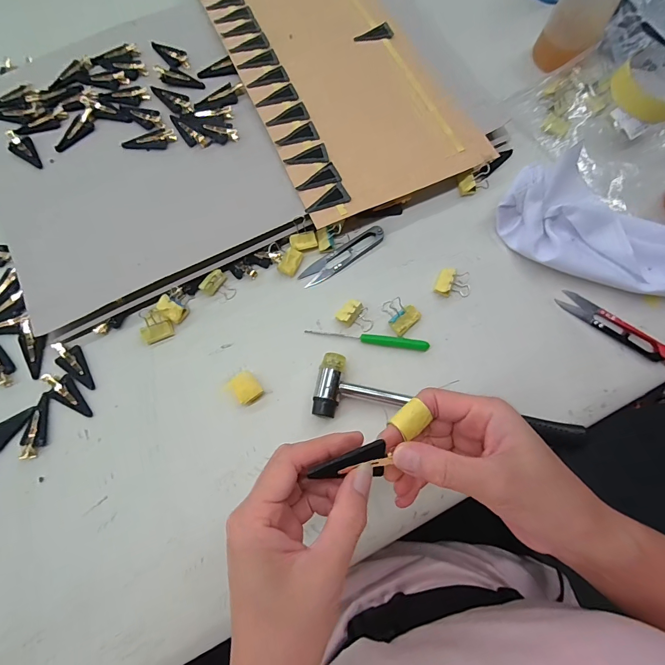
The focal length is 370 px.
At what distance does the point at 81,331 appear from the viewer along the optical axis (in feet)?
1.23

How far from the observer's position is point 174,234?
1.325 ft

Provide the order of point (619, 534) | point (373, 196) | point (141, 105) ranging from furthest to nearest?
point (141, 105)
point (373, 196)
point (619, 534)

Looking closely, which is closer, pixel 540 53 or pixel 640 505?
pixel 540 53

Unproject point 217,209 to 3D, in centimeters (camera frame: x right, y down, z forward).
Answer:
(-12.9, -13.7, 40.8)

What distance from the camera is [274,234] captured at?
1.286 feet

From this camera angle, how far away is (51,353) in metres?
0.38

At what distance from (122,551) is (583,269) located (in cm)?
51.3

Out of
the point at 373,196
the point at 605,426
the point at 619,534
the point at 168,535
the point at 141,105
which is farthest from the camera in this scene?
the point at 605,426

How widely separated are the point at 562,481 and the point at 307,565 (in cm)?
15.0

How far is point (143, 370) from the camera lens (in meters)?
0.37

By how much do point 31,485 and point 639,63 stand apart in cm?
78.7

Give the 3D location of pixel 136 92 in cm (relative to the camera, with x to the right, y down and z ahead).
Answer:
(-23.1, -28.3, 43.2)

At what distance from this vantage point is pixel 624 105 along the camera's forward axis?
0.41 m

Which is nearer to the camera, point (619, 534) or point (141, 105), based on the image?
point (619, 534)

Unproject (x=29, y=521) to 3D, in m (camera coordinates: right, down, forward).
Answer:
(-0.275, 0.171, 0.332)

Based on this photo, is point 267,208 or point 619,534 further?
point 267,208

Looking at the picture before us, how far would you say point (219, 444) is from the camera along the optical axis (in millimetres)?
349

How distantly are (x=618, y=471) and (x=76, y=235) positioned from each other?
1909 mm

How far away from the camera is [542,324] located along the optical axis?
1.215ft

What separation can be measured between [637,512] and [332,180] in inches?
71.38

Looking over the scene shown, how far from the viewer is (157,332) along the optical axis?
0.37 metres

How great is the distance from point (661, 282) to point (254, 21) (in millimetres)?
544
